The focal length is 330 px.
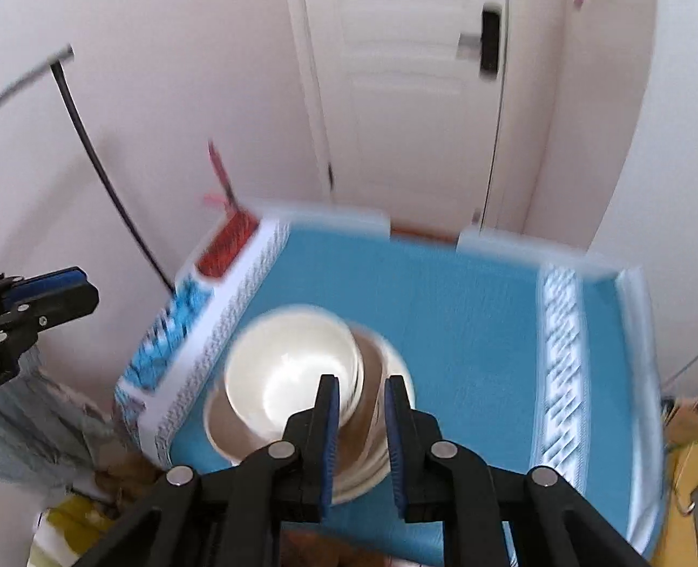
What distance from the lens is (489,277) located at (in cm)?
43.3

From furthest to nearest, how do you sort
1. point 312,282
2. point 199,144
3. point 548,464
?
1. point 199,144
2. point 312,282
3. point 548,464

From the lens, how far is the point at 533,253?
425 millimetres

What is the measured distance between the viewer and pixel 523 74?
2.597ft

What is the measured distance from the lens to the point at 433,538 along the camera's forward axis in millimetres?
235

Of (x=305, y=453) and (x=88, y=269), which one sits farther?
(x=88, y=269)

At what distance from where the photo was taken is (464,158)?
3.815 feet

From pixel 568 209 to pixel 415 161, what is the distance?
760mm

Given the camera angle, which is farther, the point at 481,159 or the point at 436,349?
the point at 481,159

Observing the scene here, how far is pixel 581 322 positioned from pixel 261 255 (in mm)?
484

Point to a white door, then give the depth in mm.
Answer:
(412, 69), 952 mm

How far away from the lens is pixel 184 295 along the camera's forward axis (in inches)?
17.90

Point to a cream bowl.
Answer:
[293,366]

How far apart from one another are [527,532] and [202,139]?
940 millimetres

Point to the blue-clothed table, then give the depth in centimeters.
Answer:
(465, 312), 40.2 centimeters

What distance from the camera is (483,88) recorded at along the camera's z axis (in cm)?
90.1

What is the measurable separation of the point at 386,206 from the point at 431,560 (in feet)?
4.81

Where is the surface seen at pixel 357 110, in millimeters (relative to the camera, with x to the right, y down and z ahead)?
(30, -683, 1178)

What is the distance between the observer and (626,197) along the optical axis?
0.35 m

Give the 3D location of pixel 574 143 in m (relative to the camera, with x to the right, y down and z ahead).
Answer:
(0.528, -0.341, 0.596)
